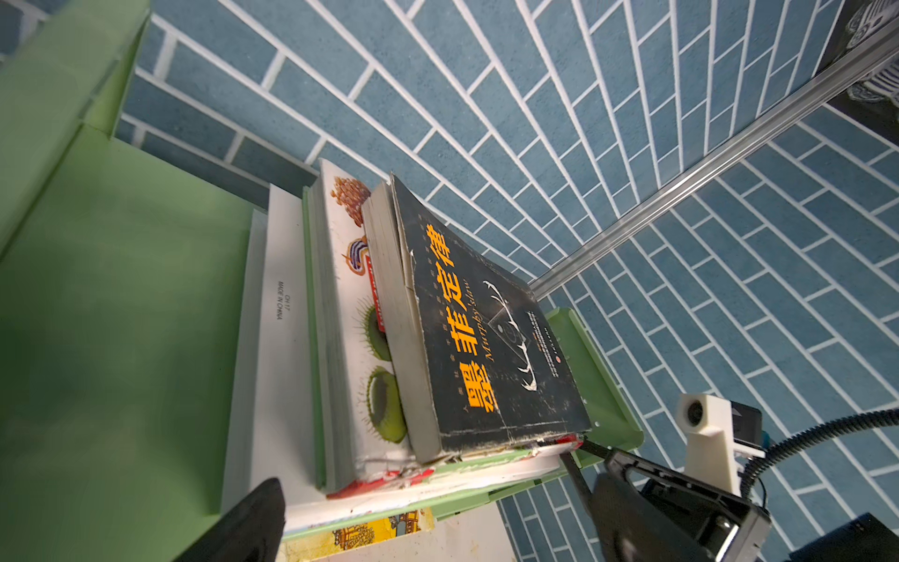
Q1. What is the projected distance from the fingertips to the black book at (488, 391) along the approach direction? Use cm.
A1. 7.9

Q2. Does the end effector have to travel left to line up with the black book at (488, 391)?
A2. No

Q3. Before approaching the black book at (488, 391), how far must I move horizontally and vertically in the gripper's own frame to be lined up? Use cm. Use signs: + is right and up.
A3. (3.1, -3.3)

